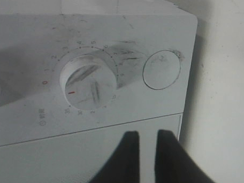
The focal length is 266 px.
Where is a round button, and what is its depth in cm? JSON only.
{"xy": [161, 69], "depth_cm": 22.2}
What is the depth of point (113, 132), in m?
0.23
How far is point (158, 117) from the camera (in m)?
0.24
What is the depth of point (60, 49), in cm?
18.1
